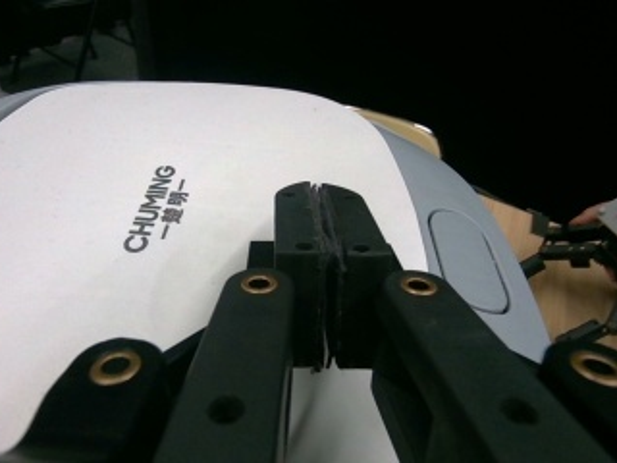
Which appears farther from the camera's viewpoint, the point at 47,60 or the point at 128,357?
the point at 47,60

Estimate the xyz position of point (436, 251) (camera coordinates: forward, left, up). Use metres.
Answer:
(0.120, -0.036, -0.006)

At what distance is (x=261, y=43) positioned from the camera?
109.6 centimetres

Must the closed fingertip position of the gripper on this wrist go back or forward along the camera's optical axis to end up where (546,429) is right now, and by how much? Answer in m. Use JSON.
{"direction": "back", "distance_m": 0.063}

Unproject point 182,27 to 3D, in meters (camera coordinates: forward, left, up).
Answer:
(1.211, 0.373, 0.600)

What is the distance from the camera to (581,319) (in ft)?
1.472

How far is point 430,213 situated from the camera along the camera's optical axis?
0.137m

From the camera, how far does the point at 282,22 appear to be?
1.030 meters

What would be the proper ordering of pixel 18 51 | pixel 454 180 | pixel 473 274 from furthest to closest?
pixel 18 51 → pixel 454 180 → pixel 473 274

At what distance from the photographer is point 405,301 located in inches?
2.89

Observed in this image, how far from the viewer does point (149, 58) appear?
1.353 m

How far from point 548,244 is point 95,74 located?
2.114 m

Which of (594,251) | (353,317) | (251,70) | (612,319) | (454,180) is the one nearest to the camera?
(353,317)

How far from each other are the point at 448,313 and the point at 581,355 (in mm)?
19

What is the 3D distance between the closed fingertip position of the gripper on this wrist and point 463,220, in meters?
0.059

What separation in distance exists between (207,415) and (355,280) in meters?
0.041

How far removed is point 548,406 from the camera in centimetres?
5.2

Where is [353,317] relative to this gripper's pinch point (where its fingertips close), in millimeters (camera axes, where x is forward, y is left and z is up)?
(-26, -5, -15)

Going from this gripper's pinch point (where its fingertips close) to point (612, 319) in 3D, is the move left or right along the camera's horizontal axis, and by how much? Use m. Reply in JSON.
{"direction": "right", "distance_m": 0.271}

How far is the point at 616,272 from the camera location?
16.23 inches

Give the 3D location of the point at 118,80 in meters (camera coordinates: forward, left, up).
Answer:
(1.942, 0.905, 0.722)

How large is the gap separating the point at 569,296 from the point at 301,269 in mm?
486

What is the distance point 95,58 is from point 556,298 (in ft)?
7.461

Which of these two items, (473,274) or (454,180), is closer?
(473,274)

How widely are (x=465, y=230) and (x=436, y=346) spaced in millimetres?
86

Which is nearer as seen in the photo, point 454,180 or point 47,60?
point 454,180

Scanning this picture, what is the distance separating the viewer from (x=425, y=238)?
0.121m
